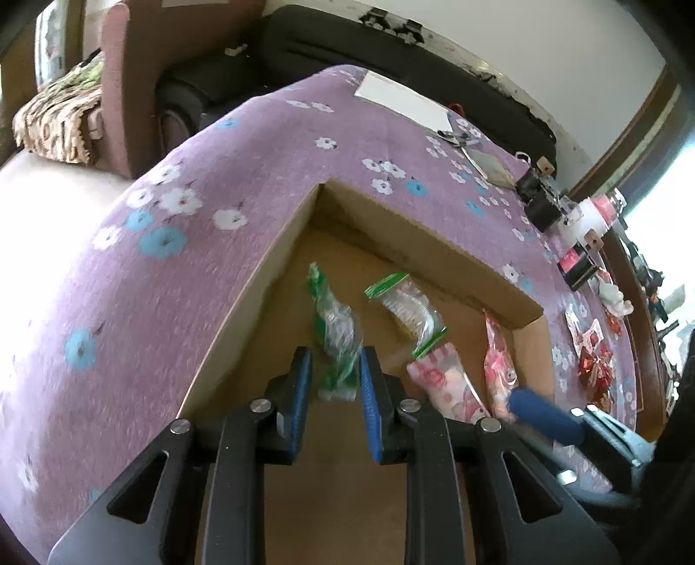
Question: Point to the cardboard box.
Answer: [435, 248]

Question: what is distance of pixel [429, 395] to the camera
Give it in millimetres.
Answer: 127 millimeters.

Question: Which one's nearer, pixel [144, 443] or pixel [427, 367]?
Answer: Pixel [144, 443].

